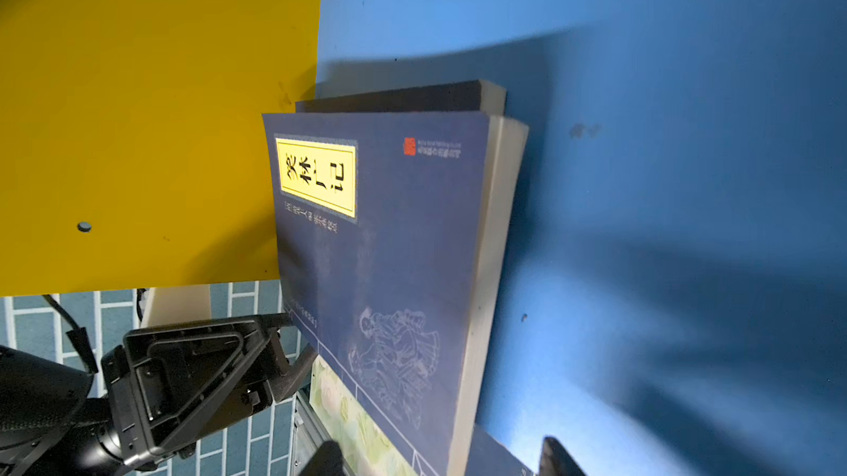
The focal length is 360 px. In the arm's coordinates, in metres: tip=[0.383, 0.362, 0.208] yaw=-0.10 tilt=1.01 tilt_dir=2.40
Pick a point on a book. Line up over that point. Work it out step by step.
Book: pixel (394, 187)
Spot straight below the gripper: (538, 414)
Error right in the picture: about -0.033 m
Error up in the picture: about 0.074 m
Picture right, in the arm's axes = (cos(yaw), sin(yaw)) = (cos(-0.10), sin(-0.10)) = (0.995, -0.100)
Picture up, in the arm's axes = (-sin(yaw), cos(yaw)) = (0.100, 0.995)
Move = error right * picture right + error up * picture up = -0.033 * (0.995, -0.100) + 0.074 * (0.100, 0.995) = (-0.025, 0.077) m
Target = tip + move = (0.383, 0.362) + (-0.025, 0.077) = (0.358, 0.439) m
Length of the move = sqrt((-0.025)^2 + 0.077^2) = 0.081 m
Lined up already (within 0.02 m)? 0.081 >= 0.02, so no
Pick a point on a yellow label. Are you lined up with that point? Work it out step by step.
Yellow label: pixel (316, 165)
Spot straight below the gripper: (538, 414)
Error right in the picture: about -0.100 m
Error up in the picture: about 0.097 m
Picture right, in the arm's axes = (cos(yaw), sin(yaw)) = (cos(-0.10), sin(-0.10)) = (0.995, -0.100)
Picture up, in the arm's axes = (-sin(yaw), cos(yaw)) = (0.100, 0.995)
Move = error right * picture right + error up * picture up = -0.100 * (0.995, -0.100) + 0.097 * (0.100, 0.995) = (-0.090, 0.107) m
Target = tip + move = (0.383, 0.362) + (-0.090, 0.107) = (0.293, 0.469) m
Length of the move = sqrt((-0.090)^2 + 0.107^2) = 0.140 m
Lined up (within 0.02 m)? 0.140 >= 0.02, so no
